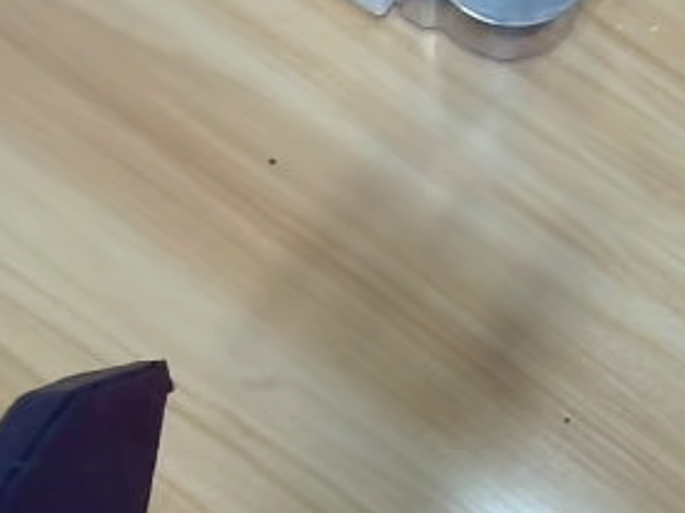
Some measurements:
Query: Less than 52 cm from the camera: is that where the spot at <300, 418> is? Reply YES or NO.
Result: YES
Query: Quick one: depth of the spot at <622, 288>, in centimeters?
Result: roughly 29.1 cm
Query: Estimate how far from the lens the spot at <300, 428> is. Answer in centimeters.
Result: roughly 29.2 cm
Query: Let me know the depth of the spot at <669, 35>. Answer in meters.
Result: roughly 0.315 m
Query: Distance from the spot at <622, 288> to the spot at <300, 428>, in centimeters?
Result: roughly 14.3 cm
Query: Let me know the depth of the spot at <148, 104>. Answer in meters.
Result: roughly 0.334 m
